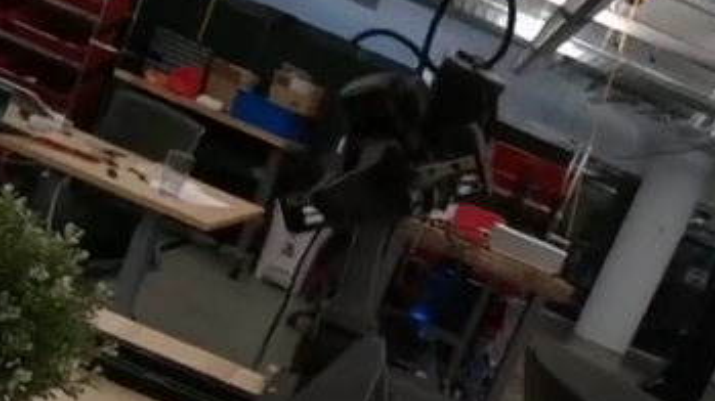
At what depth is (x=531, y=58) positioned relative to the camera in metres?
5.11

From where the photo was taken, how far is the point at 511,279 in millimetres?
2472

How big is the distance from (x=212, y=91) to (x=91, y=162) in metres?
2.52

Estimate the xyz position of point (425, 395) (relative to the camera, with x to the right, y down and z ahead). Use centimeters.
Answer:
(34.2, 98.3, 324.9)

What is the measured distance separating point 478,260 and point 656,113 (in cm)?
336.1

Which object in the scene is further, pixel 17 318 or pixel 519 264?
pixel 519 264

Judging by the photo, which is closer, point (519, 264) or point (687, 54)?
point (519, 264)

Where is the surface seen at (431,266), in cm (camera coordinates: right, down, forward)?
(38.7, 34.8, 342.1)

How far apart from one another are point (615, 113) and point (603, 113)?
98 mm

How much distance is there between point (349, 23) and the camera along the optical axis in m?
5.07

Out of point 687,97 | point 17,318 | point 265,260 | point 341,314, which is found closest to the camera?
point 17,318

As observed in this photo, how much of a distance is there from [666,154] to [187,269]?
369.0cm

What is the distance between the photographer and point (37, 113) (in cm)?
235.3

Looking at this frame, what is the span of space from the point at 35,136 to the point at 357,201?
2.17 m

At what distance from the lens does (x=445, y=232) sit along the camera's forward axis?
2.70m

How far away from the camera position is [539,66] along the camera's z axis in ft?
16.90

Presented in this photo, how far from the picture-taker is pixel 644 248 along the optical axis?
4.95m

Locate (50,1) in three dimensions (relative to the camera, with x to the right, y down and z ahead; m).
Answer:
(-1.986, -1.286, 4.546)

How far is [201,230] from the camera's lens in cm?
212.8

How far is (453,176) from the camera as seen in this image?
53.6cm

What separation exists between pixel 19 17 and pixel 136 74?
0.77 metres

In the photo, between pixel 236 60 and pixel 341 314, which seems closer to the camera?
pixel 341 314

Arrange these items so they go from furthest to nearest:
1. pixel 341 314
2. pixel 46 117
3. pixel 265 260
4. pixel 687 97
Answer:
1. pixel 687 97
2. pixel 265 260
3. pixel 46 117
4. pixel 341 314
